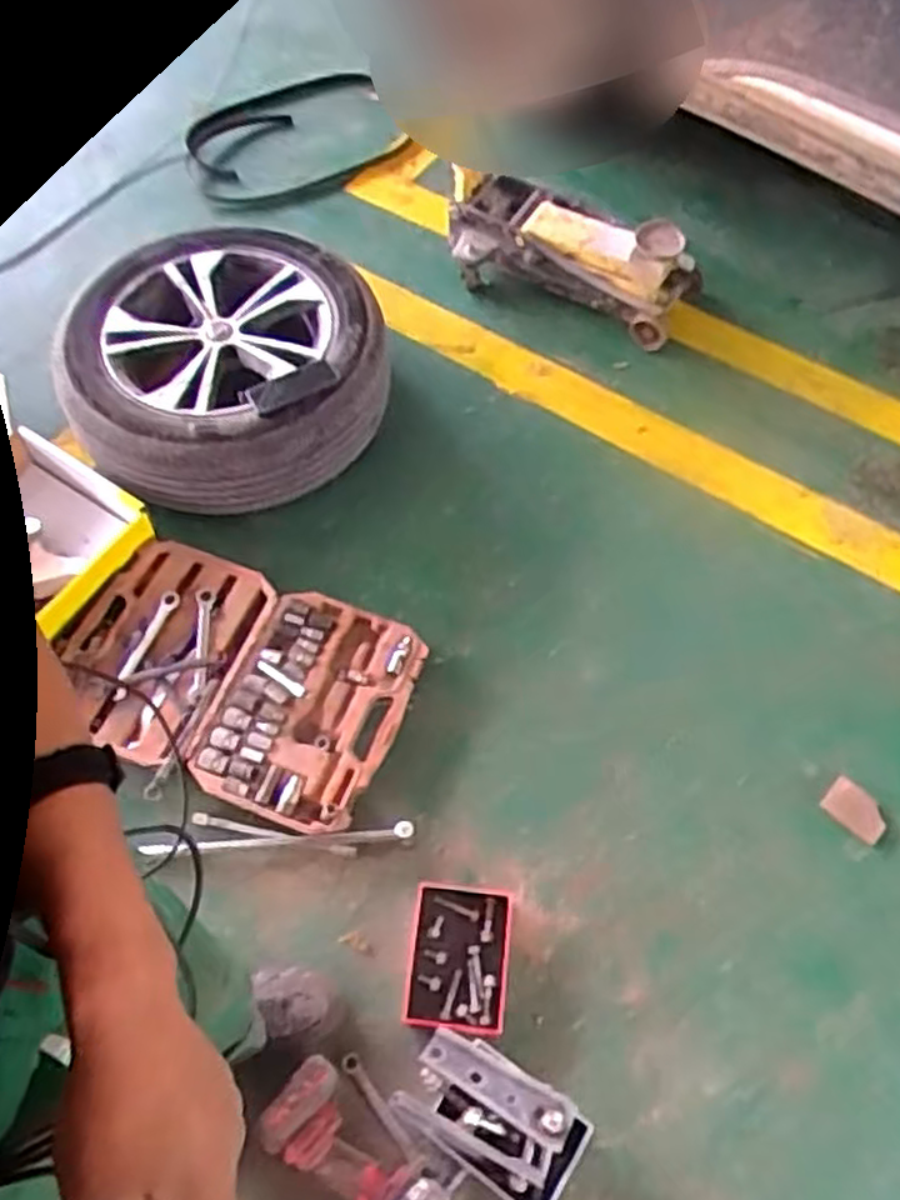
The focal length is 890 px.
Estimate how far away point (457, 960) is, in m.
1.312
